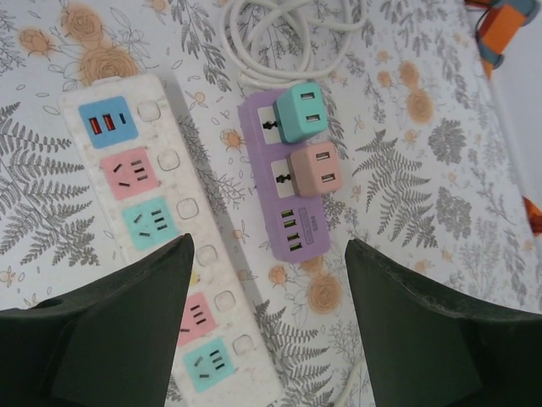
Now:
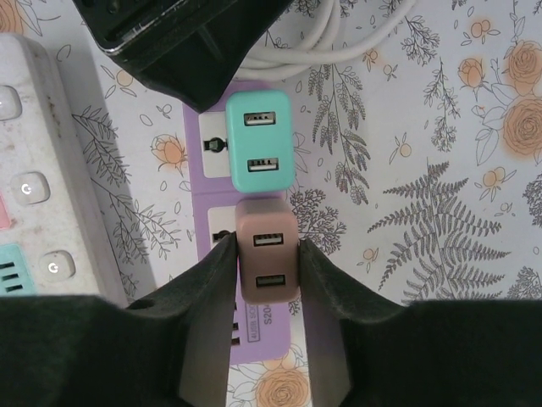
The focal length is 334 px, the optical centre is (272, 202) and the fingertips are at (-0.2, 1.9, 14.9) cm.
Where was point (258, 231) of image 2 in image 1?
[318, 151]
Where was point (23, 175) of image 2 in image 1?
[164, 151]
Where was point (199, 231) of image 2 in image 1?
[266, 178]
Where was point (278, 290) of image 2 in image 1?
[333, 182]
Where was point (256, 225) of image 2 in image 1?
[316, 149]
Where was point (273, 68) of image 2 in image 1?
[288, 81]
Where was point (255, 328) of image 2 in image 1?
[309, 234]
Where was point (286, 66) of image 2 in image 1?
[294, 80]
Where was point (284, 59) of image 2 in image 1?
[295, 76]
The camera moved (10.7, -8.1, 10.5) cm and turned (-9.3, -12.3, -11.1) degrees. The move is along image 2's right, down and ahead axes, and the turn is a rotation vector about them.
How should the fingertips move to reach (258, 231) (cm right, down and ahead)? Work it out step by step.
Match in image 1: (318, 151)
Lens distortion: small
Without the rotation = (318, 151) rotated by (9.3, 12.3, 11.1) degrees = (413, 107)
Shift in x = 413 - 258 = 155 px
Pixels from centre = 413 - 272 = 141 px
Depth = (focal length · move right - pixels from centre · move ahead) / shift = (334 · 10.7 - 141 · 10.5) / 155 = (3573.8 - 1480.5) / 155 = 2093.3 / 155 = 13.5 cm
Right of the camera = (x - centre x) · depth / focal length = (258 - 272) · 13.5 / 334 = -0.6 cm
Down from the camera = (y - centre y) · depth / focal length = (231 - 202) · 13.5 / 334 = 1.2 cm
From the fingertips = (right, down, depth) - fingertips = (-0.6, 1.2, 13.5) - (-0.2, 1.9, 14.9) = (-0.4, -0.7, -1.4) cm
Between the fingers? maybe
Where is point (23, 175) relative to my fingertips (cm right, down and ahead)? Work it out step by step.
Match in image 1: (164, 151)
Lens distortion: small
Without the rotation = (164, 151) rotated by (9.3, 12.3, 11.1) degrees = (253, 84)
Shift in x = 253 - 23 = 230 px
Pixels from centre = 253 - 272 = -19 px
Depth = (focal length · move right - pixels from centre · move ahead) / shift = (334 · 10.7 - (-19) · 10.5) / 230 = (3573.8 - (-199.5)) / 230 = 3773.3 / 230 = 16.4 cm
Right of the camera ≈ -12.4 cm
Down from the camera ≈ -1.3 cm
From the fingertips = (right, down, depth) - fingertips = (-12.4, -1.3, 16.4) - (-0.2, 1.9, 14.9) = (-12.2, -3.2, 1.5) cm
Between the fingers? no
